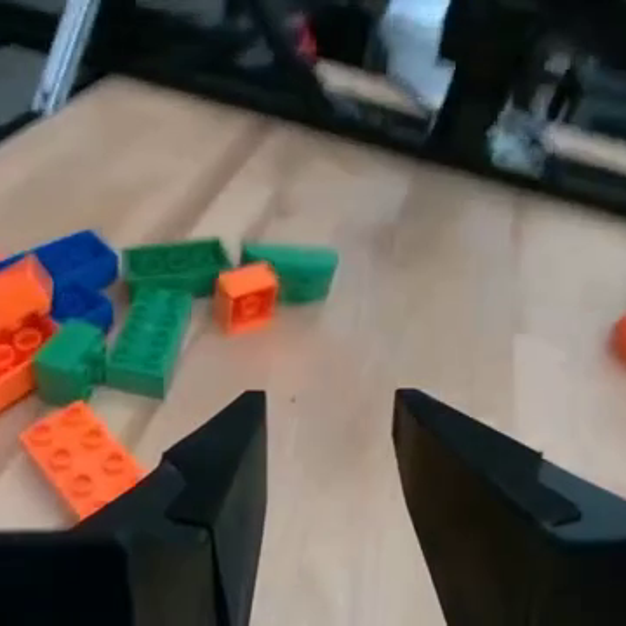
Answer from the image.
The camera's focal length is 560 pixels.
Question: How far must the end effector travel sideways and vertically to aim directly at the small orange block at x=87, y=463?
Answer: left: 9.3 cm / down: 9.1 cm

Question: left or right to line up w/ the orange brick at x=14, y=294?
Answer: left

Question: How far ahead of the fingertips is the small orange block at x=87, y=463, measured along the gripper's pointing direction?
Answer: 11.0 cm

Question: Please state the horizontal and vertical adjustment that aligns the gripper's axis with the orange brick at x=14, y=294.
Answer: left: 14.3 cm / down: 3.5 cm

